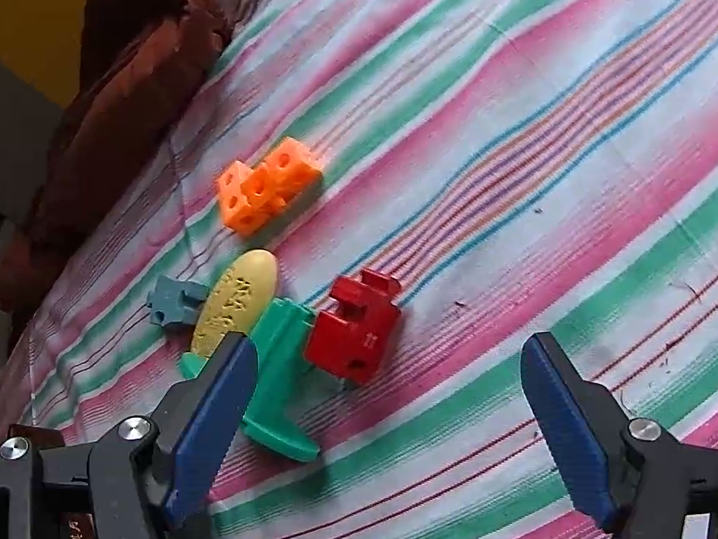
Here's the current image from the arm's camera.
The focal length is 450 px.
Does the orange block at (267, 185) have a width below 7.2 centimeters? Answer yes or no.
Yes
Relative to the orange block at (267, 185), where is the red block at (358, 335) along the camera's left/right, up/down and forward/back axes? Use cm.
right by 5.4, down by 6.3, back by 6.5
